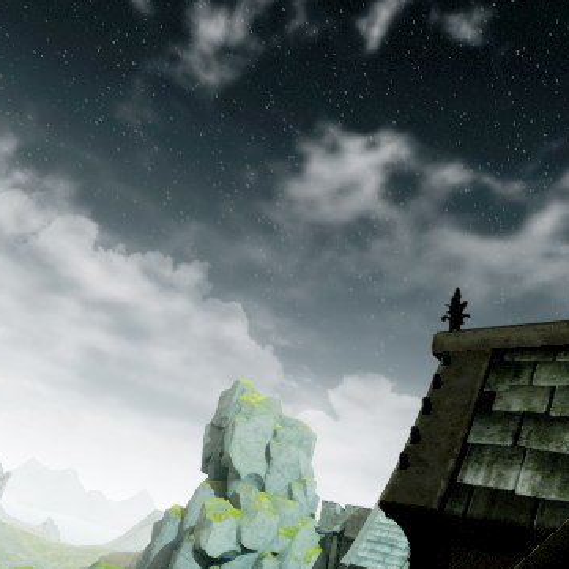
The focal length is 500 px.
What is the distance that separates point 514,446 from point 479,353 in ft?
6.47

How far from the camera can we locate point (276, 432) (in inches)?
1663

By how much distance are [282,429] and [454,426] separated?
36949mm

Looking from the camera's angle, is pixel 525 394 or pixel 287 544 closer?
pixel 525 394

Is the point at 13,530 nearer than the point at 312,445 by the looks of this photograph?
No

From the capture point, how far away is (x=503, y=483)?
240 inches

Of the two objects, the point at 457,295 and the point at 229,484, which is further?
the point at 229,484

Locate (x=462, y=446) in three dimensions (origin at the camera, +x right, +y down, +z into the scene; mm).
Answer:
(2316, 2183, 6768)

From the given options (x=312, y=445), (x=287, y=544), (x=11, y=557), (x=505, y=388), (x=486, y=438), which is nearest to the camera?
(x=486, y=438)

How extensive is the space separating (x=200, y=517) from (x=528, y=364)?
33397 mm

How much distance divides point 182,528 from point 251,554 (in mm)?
7739

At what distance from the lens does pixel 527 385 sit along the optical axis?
7355 mm

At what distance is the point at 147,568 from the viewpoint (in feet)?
127

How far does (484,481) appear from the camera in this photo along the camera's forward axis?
6216mm

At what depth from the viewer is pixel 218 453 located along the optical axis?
43.0 m

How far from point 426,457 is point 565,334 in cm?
278

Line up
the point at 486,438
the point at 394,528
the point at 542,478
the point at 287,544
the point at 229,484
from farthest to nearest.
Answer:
the point at 229,484, the point at 287,544, the point at 394,528, the point at 486,438, the point at 542,478

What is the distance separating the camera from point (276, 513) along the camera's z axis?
36.2m

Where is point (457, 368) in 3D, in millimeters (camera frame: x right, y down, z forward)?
(2681, 1367, 8165)

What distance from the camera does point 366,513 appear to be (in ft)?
120

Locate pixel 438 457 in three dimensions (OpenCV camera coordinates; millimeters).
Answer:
(2007, 2328, 6728)

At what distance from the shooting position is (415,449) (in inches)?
276

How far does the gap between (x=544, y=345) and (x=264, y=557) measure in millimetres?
32359
